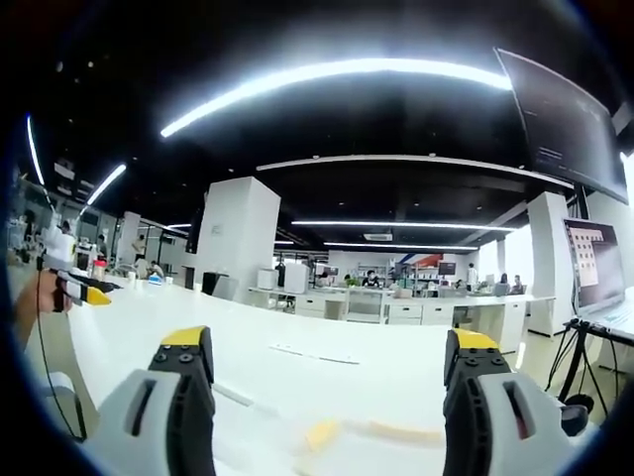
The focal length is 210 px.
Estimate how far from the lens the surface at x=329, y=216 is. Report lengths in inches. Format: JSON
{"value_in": 205}

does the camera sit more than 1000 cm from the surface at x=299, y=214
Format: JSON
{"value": false}

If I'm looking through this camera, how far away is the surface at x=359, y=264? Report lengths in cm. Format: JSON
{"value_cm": 550}

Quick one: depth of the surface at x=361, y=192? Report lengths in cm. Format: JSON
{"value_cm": 389}

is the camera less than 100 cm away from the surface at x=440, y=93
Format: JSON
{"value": false}

